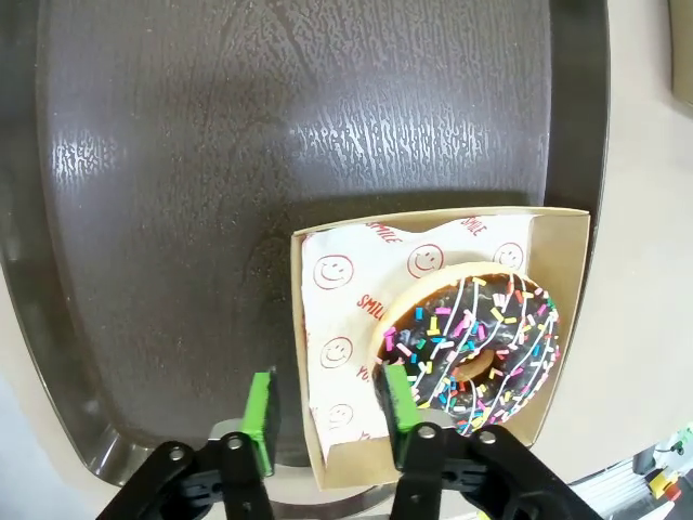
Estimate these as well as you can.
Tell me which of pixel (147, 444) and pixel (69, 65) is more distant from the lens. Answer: My answer is pixel (147, 444).
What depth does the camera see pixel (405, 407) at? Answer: Around 0.114 m.
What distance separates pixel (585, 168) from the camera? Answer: That's 0.160 m.
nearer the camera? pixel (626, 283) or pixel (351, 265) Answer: Pixel (351, 265).
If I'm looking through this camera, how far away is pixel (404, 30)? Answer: I'd say 0.151 m.
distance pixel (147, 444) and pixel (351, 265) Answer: 0.182 m
